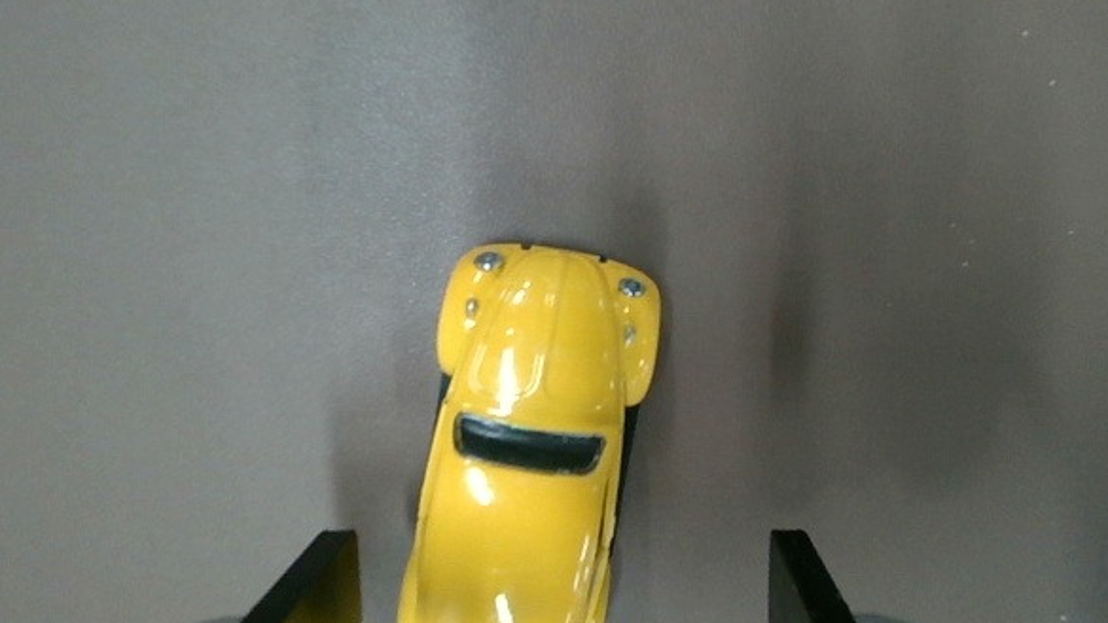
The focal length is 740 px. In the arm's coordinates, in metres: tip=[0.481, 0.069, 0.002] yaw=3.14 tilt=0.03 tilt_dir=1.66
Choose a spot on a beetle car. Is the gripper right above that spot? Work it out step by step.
Beetle car: at (533, 455)
Going straight down, the gripper lands at: (565, 549)
Gap right in the image ≈ -0.004 m
Gap up in the image ≈ 0.029 m
Image right, in the arm's axes = (cos(yaw), sin(yaw)) = (cos(3.14), sin(3.14)) = (-1.000, 0.002)
Image up, in the arm's axes = (-sin(yaw), cos(yaw)) = (-0.002, -1.000)
Move = gap right * image right + gap up * image up = -0.004 * (-1.000, 0.002) + 0.029 * (-0.002, -1.000) = (0.004, -0.029) m
New position = tip + move = (0.481, 0.069) + (0.004, -0.029) = (0.485, 0.040) m
Distance to move = sqrt(0.004^2 + (-0.029)^2) = 0.029 m
Lined up (within 0.02 m)? 0.029 >= 0.02, so no
